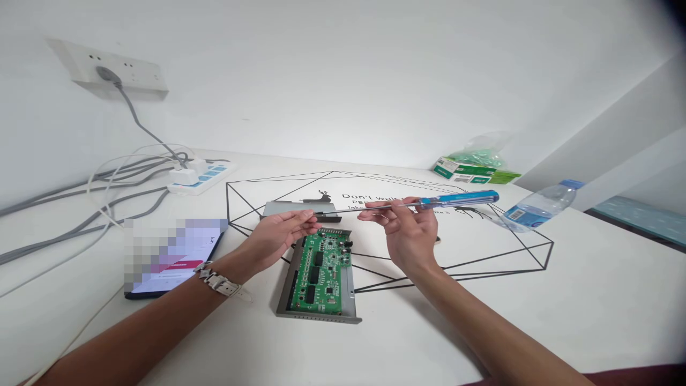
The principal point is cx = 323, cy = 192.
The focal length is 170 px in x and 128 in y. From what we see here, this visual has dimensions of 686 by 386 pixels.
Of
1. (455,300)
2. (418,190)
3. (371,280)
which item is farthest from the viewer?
(418,190)

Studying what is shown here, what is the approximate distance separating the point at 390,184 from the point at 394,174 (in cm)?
12.8

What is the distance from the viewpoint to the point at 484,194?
215mm

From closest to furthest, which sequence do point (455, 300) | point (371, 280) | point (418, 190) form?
point (455, 300), point (371, 280), point (418, 190)

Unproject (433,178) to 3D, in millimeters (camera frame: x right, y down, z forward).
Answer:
(485, -82, 750)

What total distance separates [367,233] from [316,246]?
122 millimetres

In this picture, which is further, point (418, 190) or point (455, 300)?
point (418, 190)

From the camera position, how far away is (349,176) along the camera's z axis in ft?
2.124

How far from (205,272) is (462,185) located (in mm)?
925

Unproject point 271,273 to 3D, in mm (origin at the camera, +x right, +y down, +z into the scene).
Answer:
(-82, 167, 266)

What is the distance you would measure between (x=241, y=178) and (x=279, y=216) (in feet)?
1.045

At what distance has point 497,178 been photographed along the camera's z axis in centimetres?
75.6

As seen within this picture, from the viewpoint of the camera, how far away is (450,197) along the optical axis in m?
0.220

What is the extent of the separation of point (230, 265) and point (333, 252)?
0.572 feet

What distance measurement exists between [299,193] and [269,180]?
4.91 inches

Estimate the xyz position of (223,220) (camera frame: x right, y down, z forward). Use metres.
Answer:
(-0.200, 0.075, 0.340)

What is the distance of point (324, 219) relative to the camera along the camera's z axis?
0.382 meters

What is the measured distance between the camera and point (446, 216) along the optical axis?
48.7 cm

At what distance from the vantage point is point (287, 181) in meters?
0.553

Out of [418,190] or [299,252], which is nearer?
[299,252]

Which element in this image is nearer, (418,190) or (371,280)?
(371,280)

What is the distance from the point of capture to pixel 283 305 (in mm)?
207

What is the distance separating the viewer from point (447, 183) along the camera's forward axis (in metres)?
0.725
